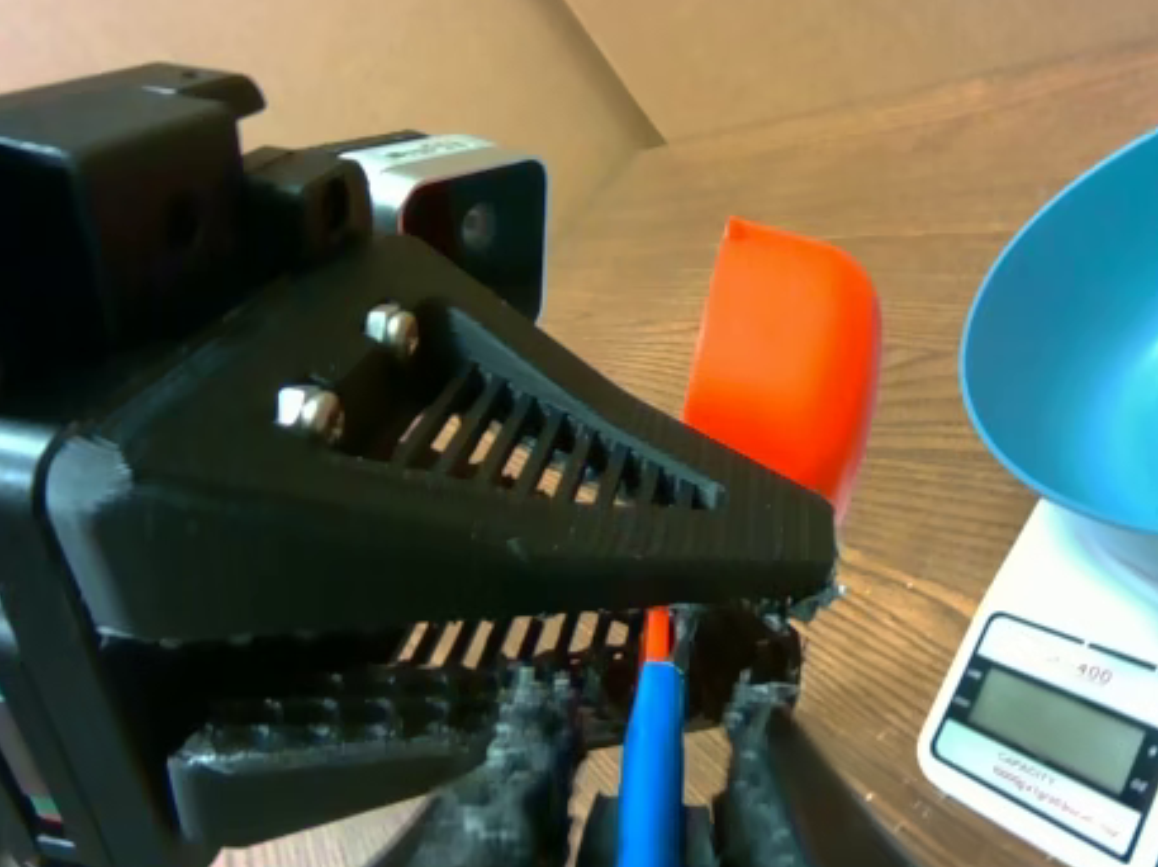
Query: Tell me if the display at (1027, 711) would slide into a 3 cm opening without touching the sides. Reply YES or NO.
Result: YES
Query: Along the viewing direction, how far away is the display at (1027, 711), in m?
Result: 0.266 m
